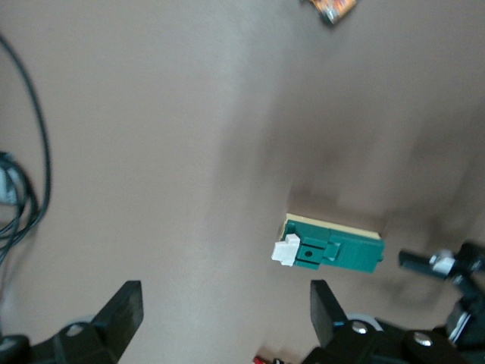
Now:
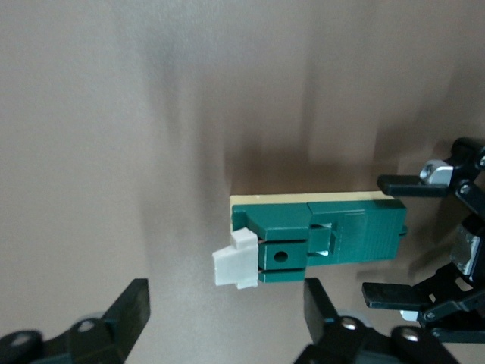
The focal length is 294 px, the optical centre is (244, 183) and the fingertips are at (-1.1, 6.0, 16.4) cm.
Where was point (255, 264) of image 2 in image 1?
[294, 254]
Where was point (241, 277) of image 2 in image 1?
[285, 259]
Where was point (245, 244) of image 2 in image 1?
[292, 242]
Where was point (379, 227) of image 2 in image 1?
[366, 253]
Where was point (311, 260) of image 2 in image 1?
[324, 261]
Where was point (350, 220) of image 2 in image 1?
[350, 244]
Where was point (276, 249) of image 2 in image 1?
[307, 249]
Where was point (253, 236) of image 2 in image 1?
[298, 239]
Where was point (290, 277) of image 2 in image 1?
[310, 266]
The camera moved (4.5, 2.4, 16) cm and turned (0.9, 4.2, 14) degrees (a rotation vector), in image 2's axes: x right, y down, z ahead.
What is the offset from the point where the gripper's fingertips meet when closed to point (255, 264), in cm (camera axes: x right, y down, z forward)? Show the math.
Same point in image 1: (294, 254)
Lens distortion: small
Without the rotation = (294, 254) rotated by (-0.9, -4.2, -14) degrees = (288, 246)
Disparity in x = 288 - 255 = 33 px
Pixels from centre = 288 - 244 = 44 px
Depth = (focal length * move right - pixels from centre * move ahead) / disparity = (294 * 4.5 - 44 * 16) / 33 = (1323 - 704) / 33 = 619 / 33 = 18.8 cm
Right of the camera = (x - centre x) * depth / focal length = (255 - 244) * 18.8 / 294 = 0.7 cm
Down from the camera = (y - centre y) * depth / focal length = (264 - 183) * 18.8 / 294 = 5.2 cm
Offset = (right, down, depth) - fingertips = (0.7, 5.2, 18.8) - (-1.1, 6.0, 16.4) = (1.8, -0.8, 2.4) cm
Between the fingers? no
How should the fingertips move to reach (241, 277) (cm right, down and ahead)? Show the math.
Same point in image 1: (285, 259)
Lens distortion: small
Without the rotation = (285, 259) rotated by (-0.9, -4.2, -14) degrees = (281, 254)
Disparity in x = 281 - 241 = 40 px
Pixels from centre = 281 - 244 = 37 px
Depth = (focal length * move right - pixels from centre * move ahead) / disparity = (294 * 4.5 - 37 * 16) / 40 = (1323 - 592) / 40 = 731 / 40 = 18.3 cm
Right of the camera = (x - centre x) * depth / focal length = (241 - 244) * 18.3 / 294 = -0.2 cm
Down from the camera = (y - centre y) * depth / focal length = (277 - 183) * 18.3 / 294 = 5.9 cm
Offset = (right, down, depth) - fingertips = (-0.2, 5.9, 18.3) - (-1.1, 6.0, 16.4) = (0.9, -0.1, 1.9) cm
Between the fingers? no
